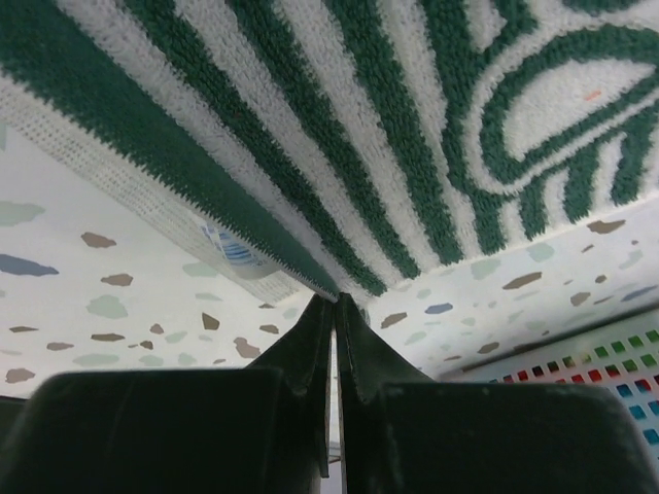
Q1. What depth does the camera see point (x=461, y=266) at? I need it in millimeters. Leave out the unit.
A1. 187

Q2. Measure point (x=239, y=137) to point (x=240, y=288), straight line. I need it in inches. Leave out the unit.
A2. 3.3

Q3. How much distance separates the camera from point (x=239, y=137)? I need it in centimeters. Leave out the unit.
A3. 10.1

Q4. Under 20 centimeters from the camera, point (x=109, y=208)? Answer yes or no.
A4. yes

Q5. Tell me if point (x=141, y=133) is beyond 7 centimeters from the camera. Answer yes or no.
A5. yes

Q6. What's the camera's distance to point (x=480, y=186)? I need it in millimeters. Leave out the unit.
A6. 132

